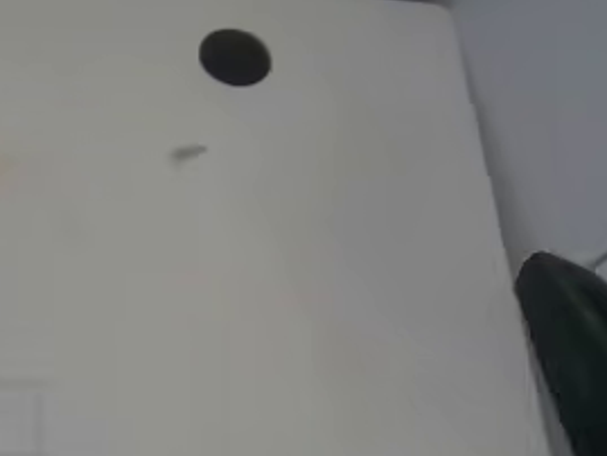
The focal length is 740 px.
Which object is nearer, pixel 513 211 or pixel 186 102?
pixel 186 102

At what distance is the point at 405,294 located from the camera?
541mm

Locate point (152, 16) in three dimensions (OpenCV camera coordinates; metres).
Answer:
(-0.124, -0.171, 0.602)

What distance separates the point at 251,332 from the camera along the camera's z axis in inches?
19.37

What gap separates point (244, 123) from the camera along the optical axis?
57.7 centimetres

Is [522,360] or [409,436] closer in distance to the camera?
[409,436]

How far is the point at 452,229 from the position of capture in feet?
1.908

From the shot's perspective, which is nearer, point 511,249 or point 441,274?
point 441,274

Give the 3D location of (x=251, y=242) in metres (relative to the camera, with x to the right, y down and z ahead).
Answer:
(-0.038, 0.011, 0.526)

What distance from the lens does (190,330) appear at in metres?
0.479

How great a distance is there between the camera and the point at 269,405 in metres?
0.470

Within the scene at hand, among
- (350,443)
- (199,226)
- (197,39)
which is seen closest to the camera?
(350,443)

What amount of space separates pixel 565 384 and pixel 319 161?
46.9 centimetres

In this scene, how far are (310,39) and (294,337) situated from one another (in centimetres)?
26.9

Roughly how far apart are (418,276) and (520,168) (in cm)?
12.6

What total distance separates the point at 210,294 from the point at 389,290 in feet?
0.428

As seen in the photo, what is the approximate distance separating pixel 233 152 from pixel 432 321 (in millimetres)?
191

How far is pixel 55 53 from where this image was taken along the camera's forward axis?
0.559 meters

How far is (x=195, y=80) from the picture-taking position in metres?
0.583

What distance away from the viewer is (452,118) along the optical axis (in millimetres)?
638

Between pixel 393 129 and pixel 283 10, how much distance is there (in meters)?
0.142

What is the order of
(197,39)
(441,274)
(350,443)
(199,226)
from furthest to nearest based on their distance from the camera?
1. (197,39)
2. (441,274)
3. (199,226)
4. (350,443)

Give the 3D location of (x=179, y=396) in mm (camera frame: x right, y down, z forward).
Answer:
(-79, 107, 456)
